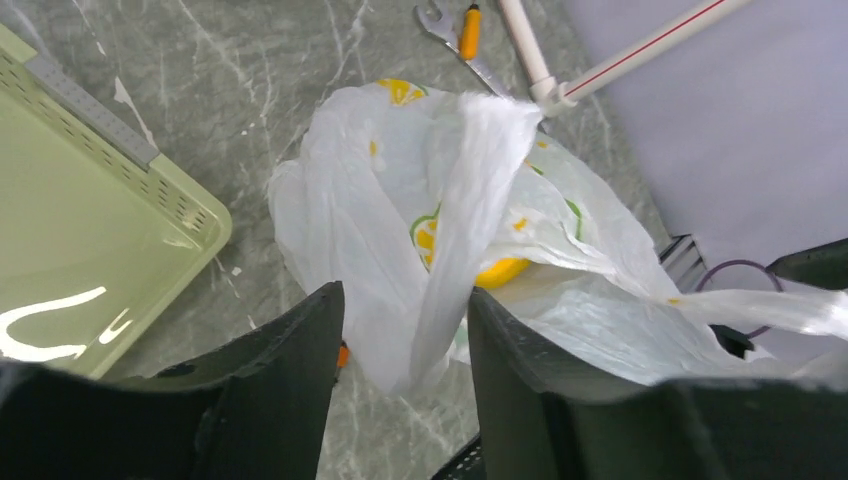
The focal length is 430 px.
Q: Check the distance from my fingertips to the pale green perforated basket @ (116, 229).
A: around 27.5cm
